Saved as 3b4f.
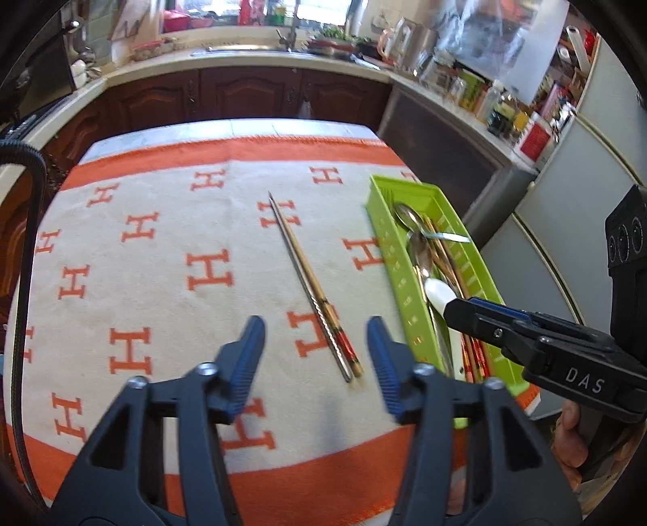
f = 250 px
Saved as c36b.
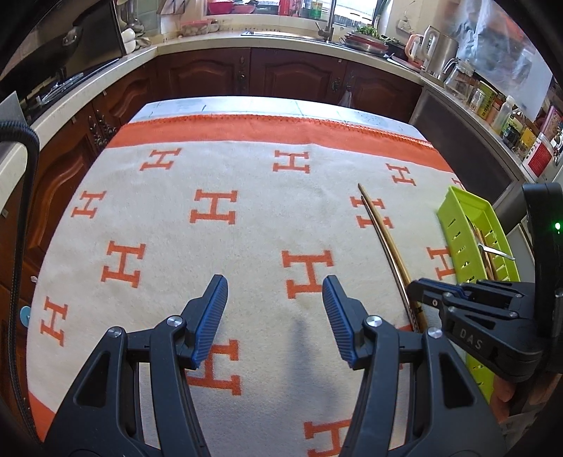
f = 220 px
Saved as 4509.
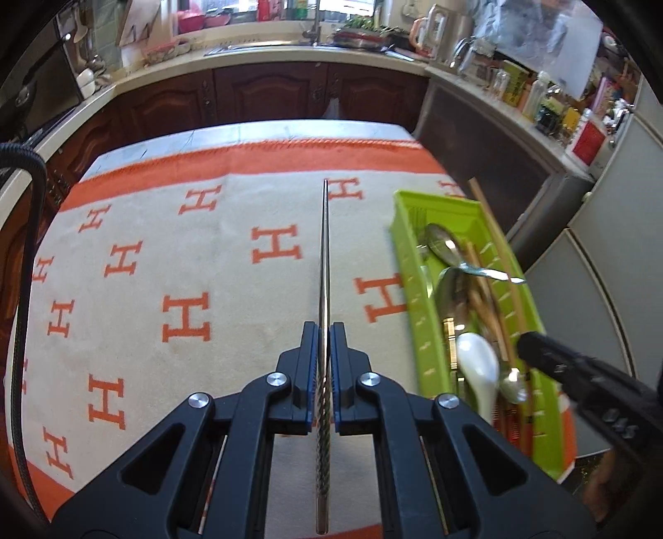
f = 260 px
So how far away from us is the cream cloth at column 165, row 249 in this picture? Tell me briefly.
8.9 inches.
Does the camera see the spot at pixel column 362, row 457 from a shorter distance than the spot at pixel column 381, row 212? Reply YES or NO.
YES.
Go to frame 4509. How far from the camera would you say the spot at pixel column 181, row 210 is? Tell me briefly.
That's 10.3 inches.
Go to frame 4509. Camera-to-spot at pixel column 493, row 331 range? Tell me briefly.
It's 7.7 inches away.
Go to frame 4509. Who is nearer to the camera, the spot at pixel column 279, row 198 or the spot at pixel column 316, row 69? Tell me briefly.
The spot at pixel column 279, row 198 is in front.
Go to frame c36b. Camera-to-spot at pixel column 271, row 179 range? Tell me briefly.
The depth is 9.7 inches.
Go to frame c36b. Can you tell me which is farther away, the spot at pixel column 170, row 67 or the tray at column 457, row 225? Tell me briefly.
The spot at pixel column 170, row 67 is deeper.
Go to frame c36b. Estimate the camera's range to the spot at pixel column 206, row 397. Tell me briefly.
4.4 inches from the camera.
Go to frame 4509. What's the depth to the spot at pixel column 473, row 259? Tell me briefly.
9.8 inches, roughly.
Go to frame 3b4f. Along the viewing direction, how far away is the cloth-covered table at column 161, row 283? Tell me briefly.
Somewhere near 8.2 inches.
